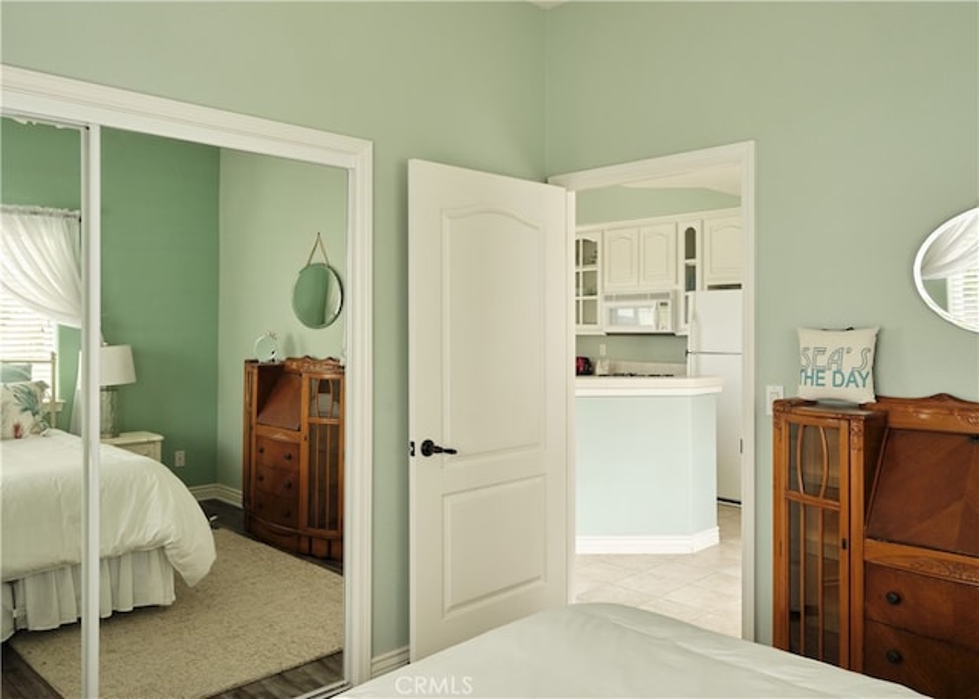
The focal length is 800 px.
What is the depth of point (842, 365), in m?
2.850
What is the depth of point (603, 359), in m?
7.672
